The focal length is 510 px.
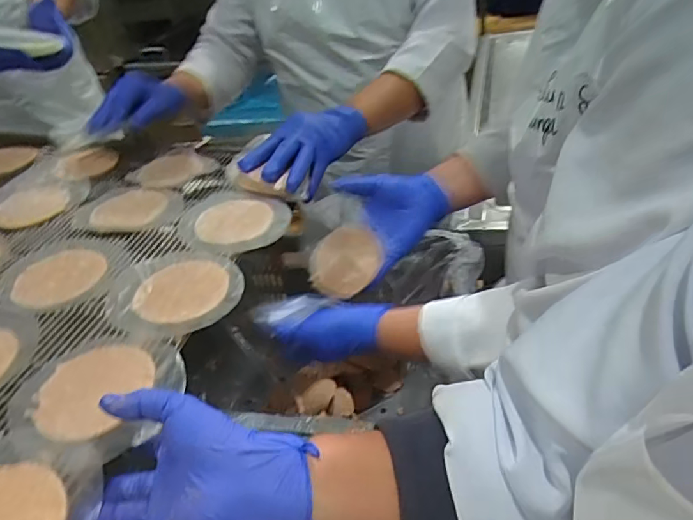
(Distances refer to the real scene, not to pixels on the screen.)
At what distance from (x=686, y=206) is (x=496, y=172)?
0.372 metres

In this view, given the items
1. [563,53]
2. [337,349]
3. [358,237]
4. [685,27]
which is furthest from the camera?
[358,237]

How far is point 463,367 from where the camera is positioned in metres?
0.438

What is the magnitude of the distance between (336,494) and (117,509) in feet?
0.511

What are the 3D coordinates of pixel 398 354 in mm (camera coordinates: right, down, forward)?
(54, 98, 527)

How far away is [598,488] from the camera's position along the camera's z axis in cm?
23.6

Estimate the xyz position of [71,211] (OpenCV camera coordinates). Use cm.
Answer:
(-31.8, -5.6, 59.0)

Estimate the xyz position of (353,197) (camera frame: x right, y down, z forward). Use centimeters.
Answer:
(0.8, -7.5, 60.6)

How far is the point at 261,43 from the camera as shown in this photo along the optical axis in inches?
36.28

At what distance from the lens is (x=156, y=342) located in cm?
42.0

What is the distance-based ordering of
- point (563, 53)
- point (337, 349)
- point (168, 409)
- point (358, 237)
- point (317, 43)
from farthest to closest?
1. point (317, 43)
2. point (358, 237)
3. point (337, 349)
4. point (563, 53)
5. point (168, 409)

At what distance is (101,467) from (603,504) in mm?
298

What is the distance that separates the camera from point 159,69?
188.0cm

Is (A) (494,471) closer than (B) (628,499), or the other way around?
(B) (628,499)

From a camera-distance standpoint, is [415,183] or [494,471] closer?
[494,471]

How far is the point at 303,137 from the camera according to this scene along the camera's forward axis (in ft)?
2.146

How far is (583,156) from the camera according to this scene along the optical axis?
0.349 m

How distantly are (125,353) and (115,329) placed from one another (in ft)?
0.108

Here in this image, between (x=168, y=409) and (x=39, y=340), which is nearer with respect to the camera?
(x=168, y=409)

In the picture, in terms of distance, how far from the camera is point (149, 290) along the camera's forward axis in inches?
18.79

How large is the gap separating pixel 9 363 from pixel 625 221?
47.1 cm

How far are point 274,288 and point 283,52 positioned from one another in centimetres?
42.1

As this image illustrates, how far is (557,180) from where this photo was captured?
36.6 cm
